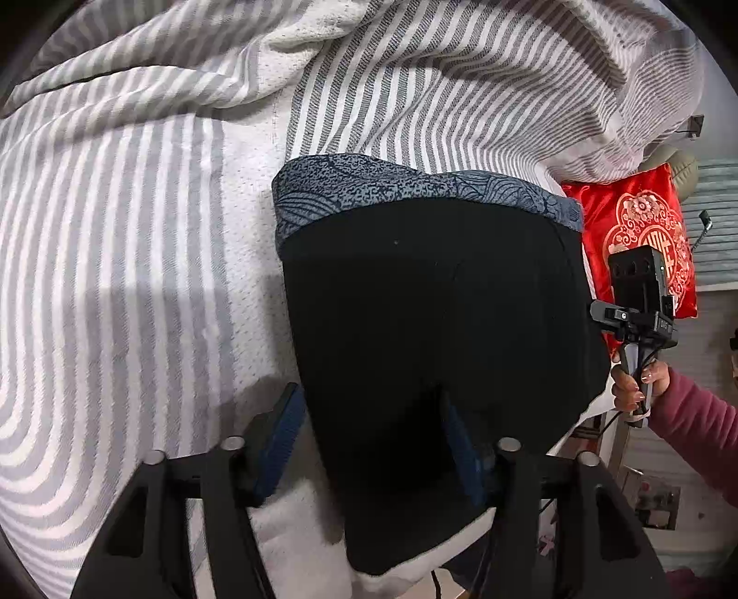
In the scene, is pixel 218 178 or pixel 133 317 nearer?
pixel 133 317

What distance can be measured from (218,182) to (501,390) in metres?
0.184

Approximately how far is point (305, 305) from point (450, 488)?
0.344 ft

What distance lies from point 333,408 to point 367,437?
18 mm

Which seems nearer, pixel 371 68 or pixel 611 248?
pixel 371 68

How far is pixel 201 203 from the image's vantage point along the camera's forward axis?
119 mm

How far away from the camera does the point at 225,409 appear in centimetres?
11.3

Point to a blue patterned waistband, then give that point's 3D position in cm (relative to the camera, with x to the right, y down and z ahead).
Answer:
(369, 189), at (0.0, -5.2, 11.1)

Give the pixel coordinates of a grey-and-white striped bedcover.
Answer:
[116,258]

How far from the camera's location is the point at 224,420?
0.364 feet

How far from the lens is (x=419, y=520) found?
0.106 m

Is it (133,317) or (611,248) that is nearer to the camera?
(133,317)

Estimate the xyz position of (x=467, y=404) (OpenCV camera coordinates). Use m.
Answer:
(0.043, 0.041, 0.117)

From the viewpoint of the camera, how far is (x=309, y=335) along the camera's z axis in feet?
0.363

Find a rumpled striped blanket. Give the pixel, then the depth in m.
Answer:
(461, 92), 0.188 m

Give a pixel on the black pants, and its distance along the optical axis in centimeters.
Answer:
(434, 332), 11.5 centimeters

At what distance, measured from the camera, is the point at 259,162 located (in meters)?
0.147

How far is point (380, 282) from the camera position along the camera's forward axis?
10.9 cm

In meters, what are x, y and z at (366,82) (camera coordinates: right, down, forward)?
(-0.002, -0.173, 0.162)

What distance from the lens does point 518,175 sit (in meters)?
0.297

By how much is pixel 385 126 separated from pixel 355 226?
0.120m

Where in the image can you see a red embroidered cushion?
(641, 231)
